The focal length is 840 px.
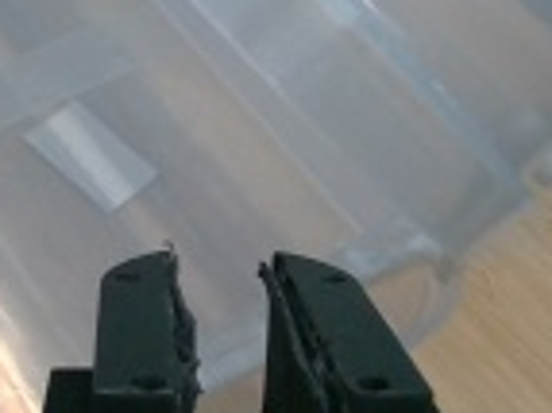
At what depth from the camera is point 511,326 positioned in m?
0.392

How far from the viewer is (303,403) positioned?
0.088 meters

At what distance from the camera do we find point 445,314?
0.364 metres

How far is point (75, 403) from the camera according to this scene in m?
0.085

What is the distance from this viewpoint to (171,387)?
7.9cm
